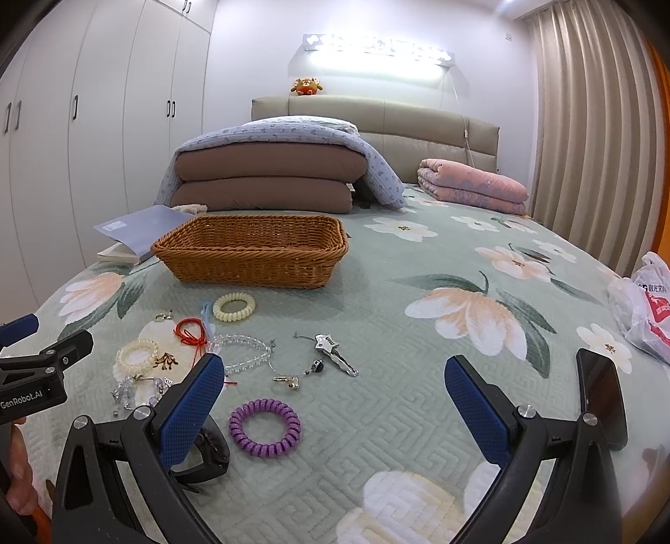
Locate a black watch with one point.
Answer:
[209,457]

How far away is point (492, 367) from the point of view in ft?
0.765

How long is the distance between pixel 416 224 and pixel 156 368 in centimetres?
72.4

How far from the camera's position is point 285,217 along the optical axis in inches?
18.78

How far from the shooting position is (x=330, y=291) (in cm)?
36.4

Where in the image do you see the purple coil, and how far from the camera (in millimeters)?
(264, 428), 171 millimeters

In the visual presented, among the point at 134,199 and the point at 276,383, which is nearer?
the point at 276,383

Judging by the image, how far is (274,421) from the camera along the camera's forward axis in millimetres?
178

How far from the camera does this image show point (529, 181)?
179.0cm

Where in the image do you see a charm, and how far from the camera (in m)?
(332, 353), 0.250 m

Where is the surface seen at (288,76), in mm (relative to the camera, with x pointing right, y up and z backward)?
(-362, 1546, -1622)

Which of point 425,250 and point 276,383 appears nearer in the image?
point 276,383

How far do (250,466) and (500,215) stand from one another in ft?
4.760

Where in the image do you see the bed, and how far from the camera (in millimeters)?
(422,269), 447 millimeters

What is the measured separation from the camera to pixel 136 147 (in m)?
1.103

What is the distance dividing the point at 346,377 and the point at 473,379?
0.159 metres

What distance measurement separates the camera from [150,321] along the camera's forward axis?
26.8 centimetres

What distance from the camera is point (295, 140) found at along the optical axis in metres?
0.733

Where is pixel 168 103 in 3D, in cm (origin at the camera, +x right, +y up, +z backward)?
(-115.0, 118.2, -126.3)

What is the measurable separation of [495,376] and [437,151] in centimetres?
182.3

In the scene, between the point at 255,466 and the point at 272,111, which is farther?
the point at 272,111
